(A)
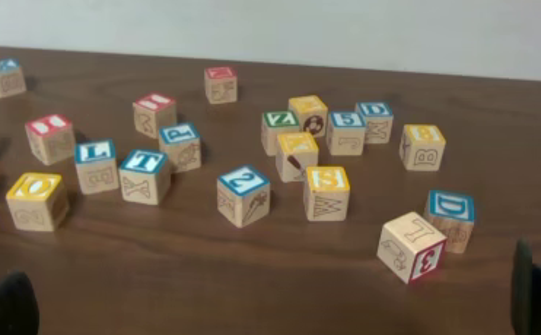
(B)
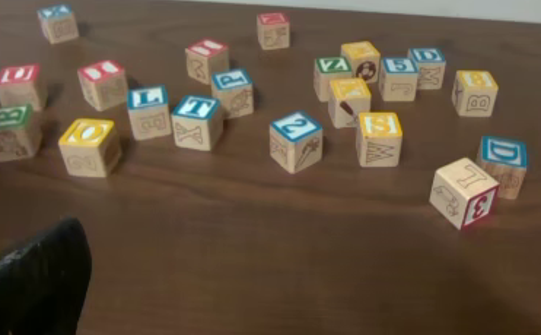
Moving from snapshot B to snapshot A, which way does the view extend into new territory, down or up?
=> up
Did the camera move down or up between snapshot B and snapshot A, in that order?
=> up
